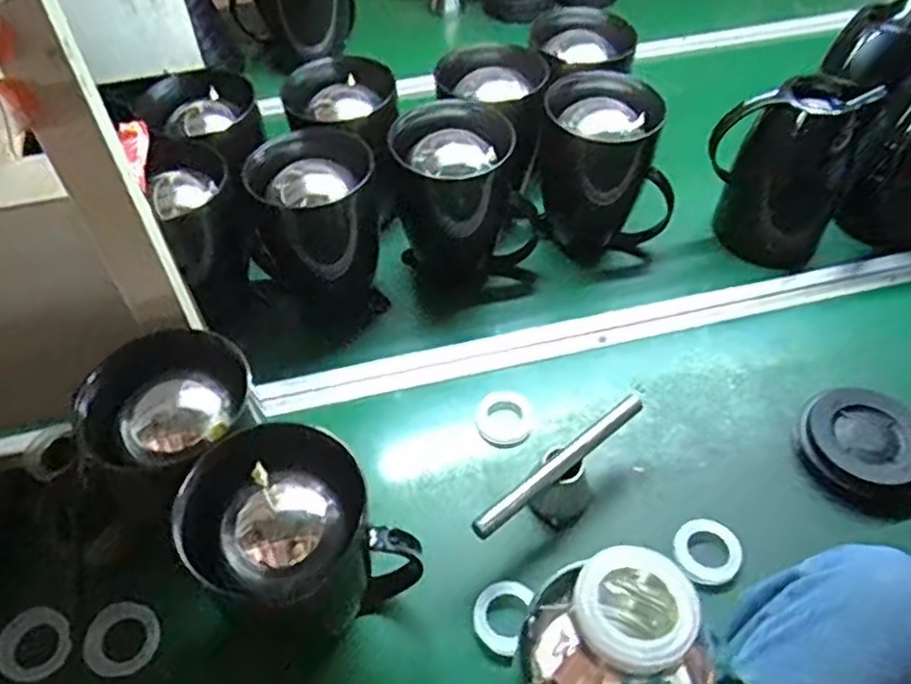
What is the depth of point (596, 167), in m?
0.806
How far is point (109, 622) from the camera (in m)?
0.615
